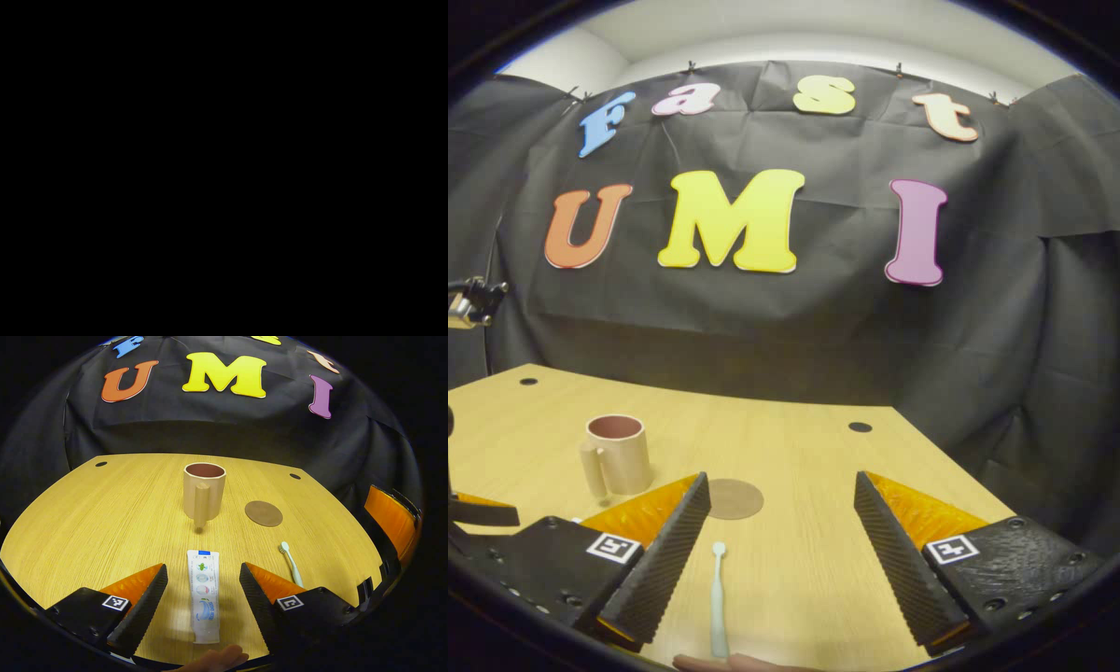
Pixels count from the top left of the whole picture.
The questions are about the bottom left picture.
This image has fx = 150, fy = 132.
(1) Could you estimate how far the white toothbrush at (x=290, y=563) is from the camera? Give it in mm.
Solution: 207
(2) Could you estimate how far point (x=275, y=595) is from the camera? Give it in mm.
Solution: 83
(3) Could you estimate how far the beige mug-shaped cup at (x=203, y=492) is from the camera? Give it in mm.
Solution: 206
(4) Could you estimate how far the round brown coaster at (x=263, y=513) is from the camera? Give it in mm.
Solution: 314
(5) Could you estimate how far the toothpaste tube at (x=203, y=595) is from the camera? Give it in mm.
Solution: 153
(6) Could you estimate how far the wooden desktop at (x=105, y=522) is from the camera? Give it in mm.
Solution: 215
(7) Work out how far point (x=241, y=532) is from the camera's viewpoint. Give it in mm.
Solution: 263
